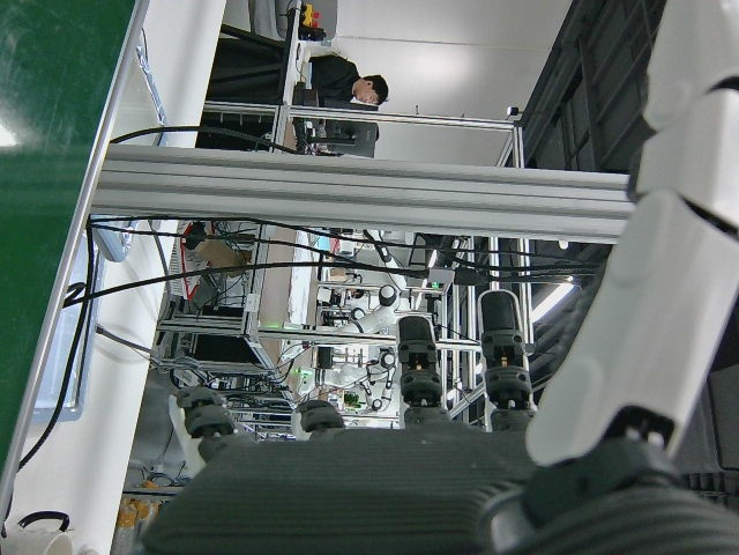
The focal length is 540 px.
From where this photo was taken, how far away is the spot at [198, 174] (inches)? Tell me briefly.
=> Roughly 19.3 inches.
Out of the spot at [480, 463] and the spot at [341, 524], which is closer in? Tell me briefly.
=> The spot at [341, 524] is nearer.
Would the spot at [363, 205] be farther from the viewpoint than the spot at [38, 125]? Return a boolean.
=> True
